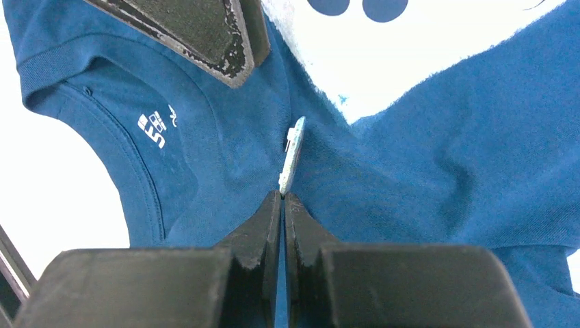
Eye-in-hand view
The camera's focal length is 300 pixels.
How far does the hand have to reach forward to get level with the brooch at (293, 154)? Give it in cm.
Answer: 2.0 centimetres
